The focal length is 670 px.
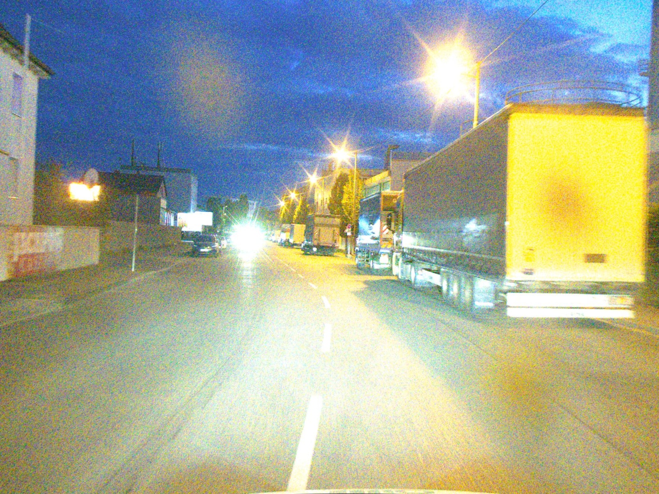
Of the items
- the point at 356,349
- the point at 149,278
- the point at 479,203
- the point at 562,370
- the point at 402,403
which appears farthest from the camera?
the point at 149,278

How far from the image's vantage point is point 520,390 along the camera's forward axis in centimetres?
687

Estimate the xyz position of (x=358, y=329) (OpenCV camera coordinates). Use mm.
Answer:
(514, 1388, 11684)

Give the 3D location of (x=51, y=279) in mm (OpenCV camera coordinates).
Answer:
(-8461, 948, 20499)

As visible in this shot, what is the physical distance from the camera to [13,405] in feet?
20.1

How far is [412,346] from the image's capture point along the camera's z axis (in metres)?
9.87

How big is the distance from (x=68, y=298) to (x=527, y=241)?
10.4m

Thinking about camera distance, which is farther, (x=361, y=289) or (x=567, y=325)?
(x=361, y=289)

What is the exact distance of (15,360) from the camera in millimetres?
8438

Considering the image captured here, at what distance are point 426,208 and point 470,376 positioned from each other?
13621mm

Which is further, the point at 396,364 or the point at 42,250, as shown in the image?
the point at 42,250

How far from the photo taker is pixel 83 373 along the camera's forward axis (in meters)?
7.78

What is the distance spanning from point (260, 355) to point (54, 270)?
15.9 meters

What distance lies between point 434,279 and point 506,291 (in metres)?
7.45

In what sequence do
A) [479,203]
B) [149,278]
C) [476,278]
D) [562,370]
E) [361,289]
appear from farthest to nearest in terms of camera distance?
1. [149,278]
2. [361,289]
3. [476,278]
4. [479,203]
5. [562,370]

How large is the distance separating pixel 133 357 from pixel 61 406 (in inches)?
102

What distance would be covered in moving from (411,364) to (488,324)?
447 cm

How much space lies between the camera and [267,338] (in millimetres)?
10512

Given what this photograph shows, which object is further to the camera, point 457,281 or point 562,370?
point 457,281

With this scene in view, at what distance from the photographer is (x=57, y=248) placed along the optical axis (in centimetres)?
2271

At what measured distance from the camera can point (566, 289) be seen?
12.2 meters

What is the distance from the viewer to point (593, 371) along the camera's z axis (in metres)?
8.02

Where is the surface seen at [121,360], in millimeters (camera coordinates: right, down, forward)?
(-2626, 1367, 8471)
